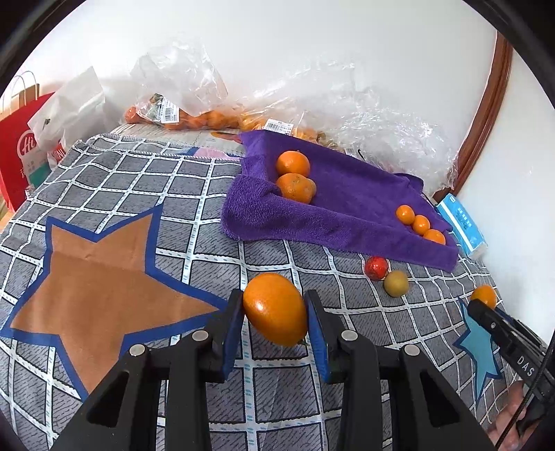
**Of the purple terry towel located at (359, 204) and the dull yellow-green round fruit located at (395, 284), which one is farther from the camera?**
The purple terry towel

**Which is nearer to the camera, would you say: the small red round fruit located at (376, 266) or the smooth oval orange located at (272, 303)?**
The smooth oval orange

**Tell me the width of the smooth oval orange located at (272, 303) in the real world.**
Around 4.0 centimetres

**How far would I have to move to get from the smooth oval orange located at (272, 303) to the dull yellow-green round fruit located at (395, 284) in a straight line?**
Around 14.1 centimetres

